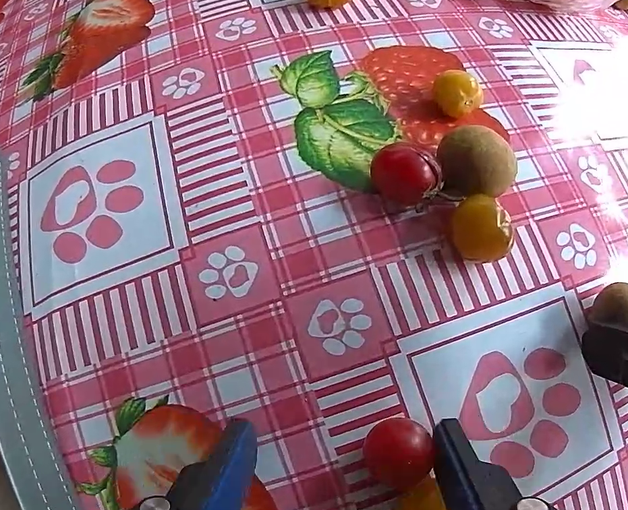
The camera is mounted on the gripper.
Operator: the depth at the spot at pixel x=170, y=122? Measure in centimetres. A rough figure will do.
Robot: approx. 16 cm
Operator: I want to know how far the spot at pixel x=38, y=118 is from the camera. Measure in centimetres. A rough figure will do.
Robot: approx. 17 cm
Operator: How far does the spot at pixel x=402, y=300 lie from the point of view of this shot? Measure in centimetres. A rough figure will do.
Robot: approx. 13 cm
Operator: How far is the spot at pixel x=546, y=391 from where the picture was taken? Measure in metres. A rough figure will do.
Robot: approx. 0.12 m
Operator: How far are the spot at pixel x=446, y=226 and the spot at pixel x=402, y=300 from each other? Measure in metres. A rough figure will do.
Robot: approx. 0.03 m
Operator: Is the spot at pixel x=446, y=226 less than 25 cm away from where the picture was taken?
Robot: yes
